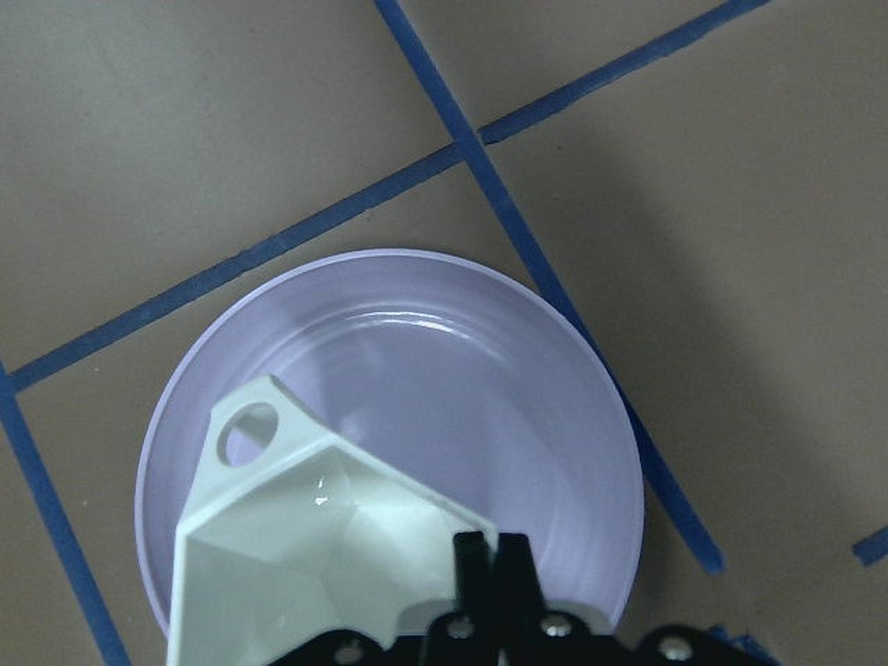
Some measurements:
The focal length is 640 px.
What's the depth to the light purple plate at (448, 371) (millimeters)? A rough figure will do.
In camera coordinates, the light purple plate at (448, 371) has a depth of 276 mm.

